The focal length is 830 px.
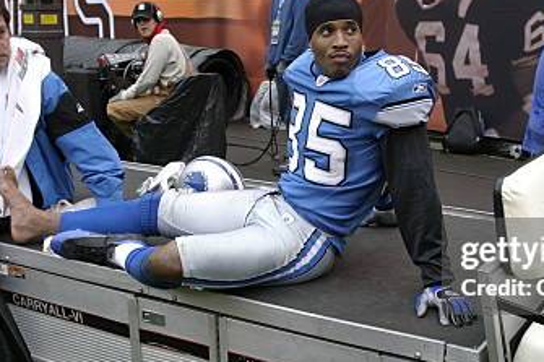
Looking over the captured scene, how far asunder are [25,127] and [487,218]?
2100 millimetres

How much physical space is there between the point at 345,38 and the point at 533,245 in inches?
38.6

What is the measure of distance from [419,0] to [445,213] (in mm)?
5051

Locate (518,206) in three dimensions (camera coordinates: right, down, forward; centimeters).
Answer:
(74, 8, 246)

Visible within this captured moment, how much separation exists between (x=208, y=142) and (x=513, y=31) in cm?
308

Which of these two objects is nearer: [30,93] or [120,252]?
[120,252]

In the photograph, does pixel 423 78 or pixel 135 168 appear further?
pixel 135 168

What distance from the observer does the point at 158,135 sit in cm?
711

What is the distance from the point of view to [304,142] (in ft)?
10.1

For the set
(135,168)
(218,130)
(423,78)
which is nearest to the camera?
(423,78)

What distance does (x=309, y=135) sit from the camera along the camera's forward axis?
10.0 ft

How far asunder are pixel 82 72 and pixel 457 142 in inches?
154

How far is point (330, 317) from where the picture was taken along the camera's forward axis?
8.67 ft

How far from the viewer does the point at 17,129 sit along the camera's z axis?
3669mm

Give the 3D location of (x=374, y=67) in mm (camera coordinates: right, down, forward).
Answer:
(356, -396, 2879)

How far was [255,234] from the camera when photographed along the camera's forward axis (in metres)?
2.94

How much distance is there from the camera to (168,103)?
6.99 m

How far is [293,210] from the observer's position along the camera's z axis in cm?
310

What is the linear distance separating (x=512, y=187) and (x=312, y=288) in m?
0.86

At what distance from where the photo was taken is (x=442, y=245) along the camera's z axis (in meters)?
2.77

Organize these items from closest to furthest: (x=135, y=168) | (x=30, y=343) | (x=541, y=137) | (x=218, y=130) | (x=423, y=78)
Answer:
(x=423, y=78)
(x=30, y=343)
(x=541, y=137)
(x=135, y=168)
(x=218, y=130)

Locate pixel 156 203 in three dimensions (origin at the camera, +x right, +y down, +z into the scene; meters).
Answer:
(-0.47, 0.09, 3.49)

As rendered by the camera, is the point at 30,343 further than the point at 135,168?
No
